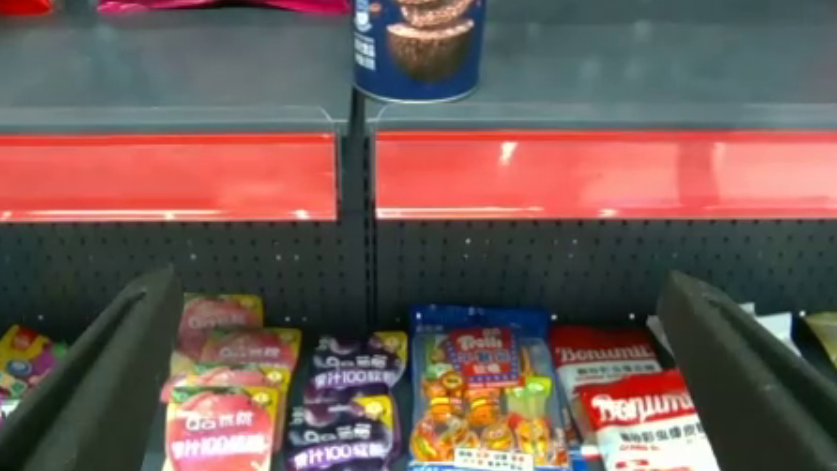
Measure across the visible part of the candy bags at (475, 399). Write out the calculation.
Physical span ≈ 15.4 cm
Endpoints: (413, 398), (559, 402)
Span in pixels = sqrt((559 - 413)^2 + (402 - 398)^2) = 146 px
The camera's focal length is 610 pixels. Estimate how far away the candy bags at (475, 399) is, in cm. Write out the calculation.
Distance = focal length * physical span / span in pixels = 610 * 15.4 / 146 = 64.3 cm
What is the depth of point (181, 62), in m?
0.335
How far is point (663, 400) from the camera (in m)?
0.625
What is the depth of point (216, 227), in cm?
66.7
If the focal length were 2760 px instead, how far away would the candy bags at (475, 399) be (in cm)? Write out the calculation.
Distance = focal length * physical span / span in pixels = 2760 * 15.4 / 146 = 291.1 cm
